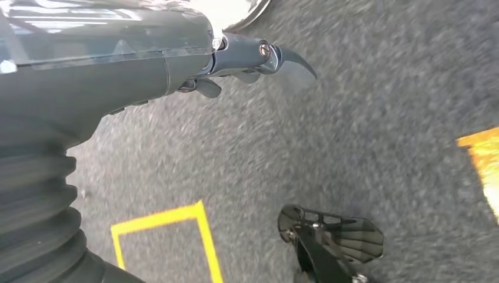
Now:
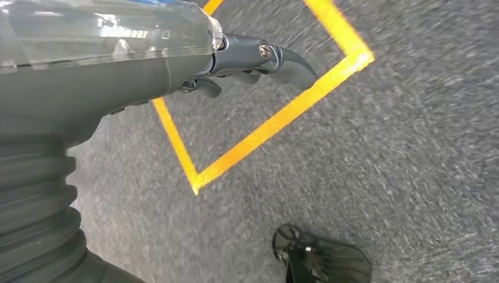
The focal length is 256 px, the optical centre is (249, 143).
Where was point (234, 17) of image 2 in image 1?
out of view
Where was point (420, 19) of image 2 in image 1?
out of view
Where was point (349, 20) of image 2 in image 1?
out of view
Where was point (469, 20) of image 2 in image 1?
out of view
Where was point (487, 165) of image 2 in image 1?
out of view
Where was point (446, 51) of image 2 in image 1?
out of view
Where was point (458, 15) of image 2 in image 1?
out of view
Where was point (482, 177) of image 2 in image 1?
out of view
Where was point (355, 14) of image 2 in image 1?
out of view
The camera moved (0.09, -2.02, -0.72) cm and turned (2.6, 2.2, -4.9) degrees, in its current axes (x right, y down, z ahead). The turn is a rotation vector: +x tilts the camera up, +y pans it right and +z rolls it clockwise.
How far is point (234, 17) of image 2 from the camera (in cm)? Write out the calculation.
In image 1: out of view, so can't triangulate
Depth by eye ≈ 49.5 cm
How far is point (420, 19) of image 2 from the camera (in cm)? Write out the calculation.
In image 1: out of view, so can't triangulate
Depth by eye ≈ 34.9 cm
